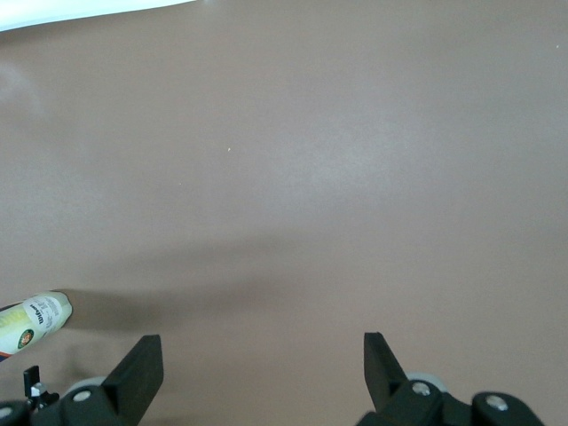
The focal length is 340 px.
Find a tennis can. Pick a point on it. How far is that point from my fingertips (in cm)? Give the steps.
Where the fingertips would meet: pixel (263, 339), depth: about 16.4 cm
Tennis can: pixel (36, 319), depth: about 53.7 cm
Ahead = object depth - fingertip depth = 53.7 - 16.4 = 37.3 cm
Right of the fingertips: about -38.3 cm
Down from the fingertips: about 10.6 cm
Straight-line distance = sqrt(ahead^2 + right^2 + down^2) = sqrt(37.3^2 + (-38.3)^2 + 10.6^2) = 54.5 cm
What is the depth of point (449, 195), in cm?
60.8
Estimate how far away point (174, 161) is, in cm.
61.1
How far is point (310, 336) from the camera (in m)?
0.628
